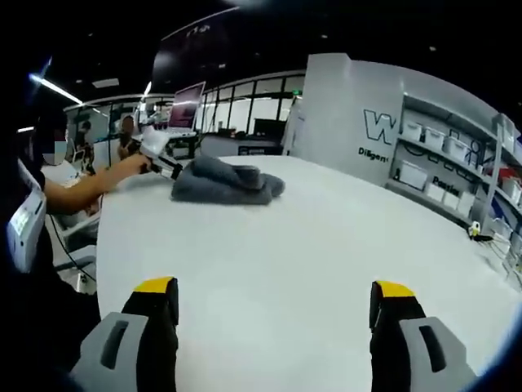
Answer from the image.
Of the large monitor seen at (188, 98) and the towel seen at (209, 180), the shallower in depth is the towel.
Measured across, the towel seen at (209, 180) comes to 8.8 centimetres.
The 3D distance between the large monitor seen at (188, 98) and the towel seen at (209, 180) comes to 61.0 centimetres.
